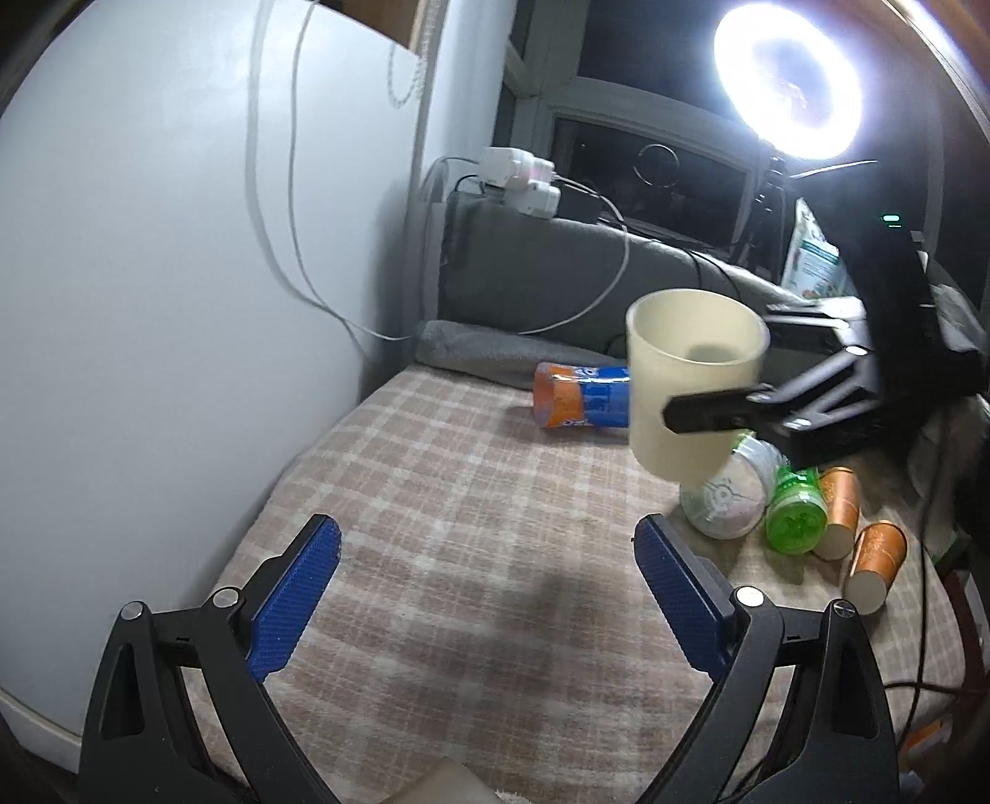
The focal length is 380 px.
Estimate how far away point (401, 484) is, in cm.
29.2
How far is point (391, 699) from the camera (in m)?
0.153
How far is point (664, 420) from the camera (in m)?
0.159
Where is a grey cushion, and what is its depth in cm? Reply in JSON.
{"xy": [557, 272], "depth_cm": 42.7}
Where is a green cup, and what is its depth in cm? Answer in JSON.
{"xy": [795, 517], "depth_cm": 25.0}
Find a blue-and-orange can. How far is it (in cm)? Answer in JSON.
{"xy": [582, 396], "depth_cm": 35.2}
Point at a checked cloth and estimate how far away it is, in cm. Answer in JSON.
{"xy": [432, 495], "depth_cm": 28.8}
